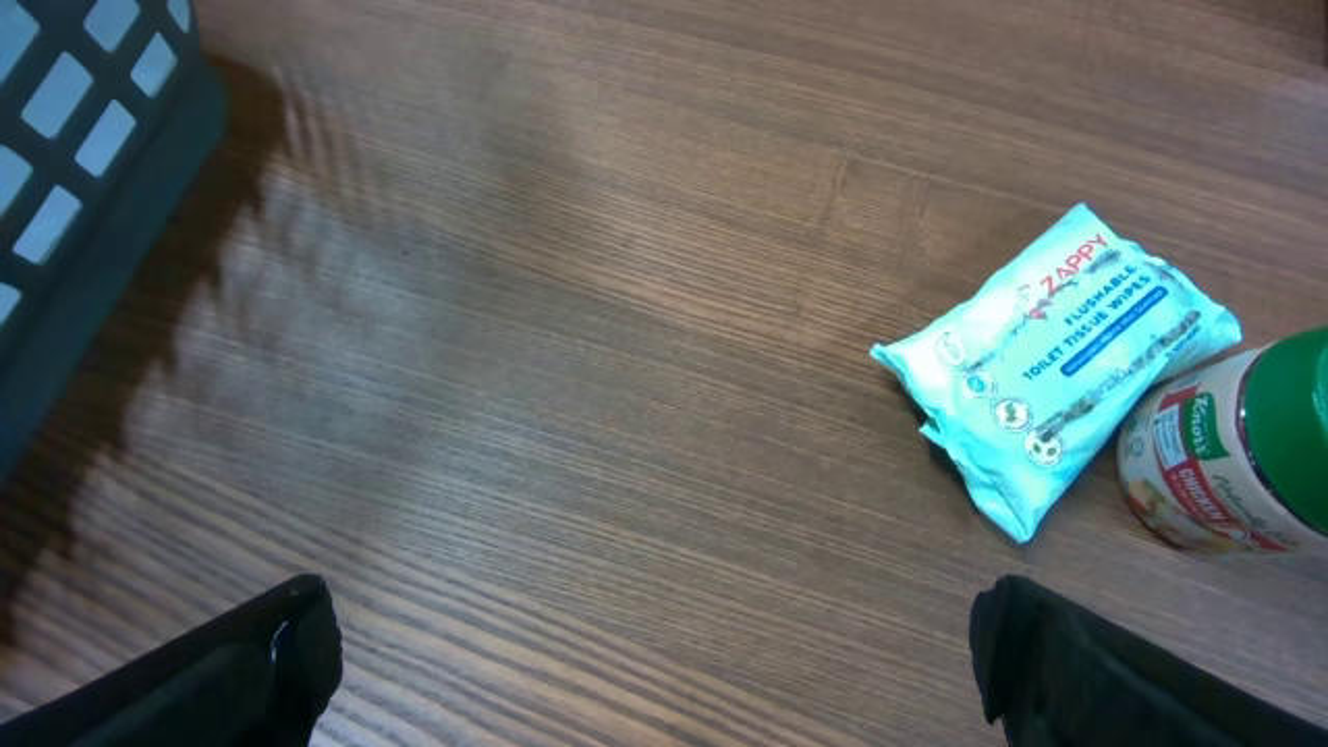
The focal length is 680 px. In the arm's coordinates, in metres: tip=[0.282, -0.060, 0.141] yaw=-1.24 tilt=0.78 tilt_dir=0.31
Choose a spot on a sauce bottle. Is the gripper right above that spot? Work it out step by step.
Sauce bottle: at (1225, 436)
Where the gripper would land: (650, 608)
Error right in the image ~ 0.175 m
Error up in the image ~ 0.051 m
Image right, in the arm's axes = (cos(yaw), sin(yaw)) = (cos(-1.24), sin(-1.24)) = (0.325, -0.946)
Image up, in the arm's axes = (-sin(yaw), cos(yaw)) = (0.946, 0.325)
Move = error right * image right + error up * image up = 0.175 * (0.325, -0.946) + 0.051 * (0.946, 0.325) = (0.105, -0.149) m
New position = tip + move = (0.282, -0.060) + (0.105, -0.149) = (0.387, -0.209) m
Distance to move = sqrt(0.105**2 + (-0.149)**2) = 0.182 m
Lined up (within 0.02 m)? 0.182 >= 0.02, so no
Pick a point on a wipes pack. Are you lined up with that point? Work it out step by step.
Wipes pack: at (1026, 372)
Where the gripper would land: (650, 608)
Error right in the image ~ 0.135 m
Error up in the image ~ 0.082 m
Image right, in the arm's axes = (cos(yaw), sin(yaw)) = (cos(-1.24), sin(-1.24)) = (0.325, -0.946)
Image up, in the arm's axes = (-sin(yaw), cos(yaw)) = (0.946, 0.325)
Move = error right * image right + error up * image up = 0.135 * (0.325, -0.946) + 0.082 * (0.946, 0.325) = (0.121, -0.101) m
New position = tip + move = (0.282, -0.060) + (0.121, -0.101) = (0.403, -0.161) m
Distance to move = sqrt(0.121**2 + (-0.101)**2) = 0.158 m
Lined up (within 0.02 m)? 0.158 >= 0.02, so no
